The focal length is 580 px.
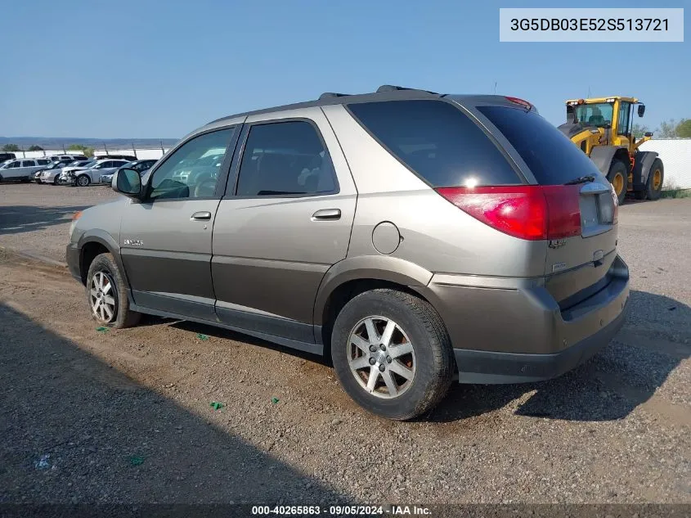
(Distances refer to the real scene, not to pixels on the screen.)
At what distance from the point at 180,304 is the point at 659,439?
347 cm

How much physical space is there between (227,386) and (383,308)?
141 centimetres

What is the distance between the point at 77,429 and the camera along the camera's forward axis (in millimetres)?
3467

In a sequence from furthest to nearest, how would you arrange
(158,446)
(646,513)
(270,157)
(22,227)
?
(22,227), (270,157), (158,446), (646,513)

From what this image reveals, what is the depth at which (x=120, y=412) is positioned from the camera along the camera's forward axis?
3691 millimetres

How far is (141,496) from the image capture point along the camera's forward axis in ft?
9.19

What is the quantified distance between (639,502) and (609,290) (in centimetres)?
136

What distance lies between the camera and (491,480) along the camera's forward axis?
290 cm

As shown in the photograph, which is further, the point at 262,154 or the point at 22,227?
the point at 22,227

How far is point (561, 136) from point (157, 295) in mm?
3372

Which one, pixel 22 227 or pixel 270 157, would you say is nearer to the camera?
pixel 270 157

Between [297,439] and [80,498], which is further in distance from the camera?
[297,439]

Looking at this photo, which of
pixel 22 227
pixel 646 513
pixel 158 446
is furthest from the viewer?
pixel 22 227

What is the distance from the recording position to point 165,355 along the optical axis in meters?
4.75

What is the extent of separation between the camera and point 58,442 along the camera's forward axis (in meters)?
3.31

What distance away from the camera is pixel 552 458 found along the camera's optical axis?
3076mm

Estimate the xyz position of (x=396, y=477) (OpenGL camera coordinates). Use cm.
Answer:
(26, -110, -293)

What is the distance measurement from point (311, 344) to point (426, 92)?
175cm

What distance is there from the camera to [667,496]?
107 inches

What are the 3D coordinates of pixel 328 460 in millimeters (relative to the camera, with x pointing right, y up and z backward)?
(-92, -1073, -3109)

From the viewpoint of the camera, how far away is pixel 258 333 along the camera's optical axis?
417 cm

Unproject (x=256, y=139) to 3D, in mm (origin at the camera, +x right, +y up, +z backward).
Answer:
(-650, 871, -4254)

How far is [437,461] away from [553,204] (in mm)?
1472
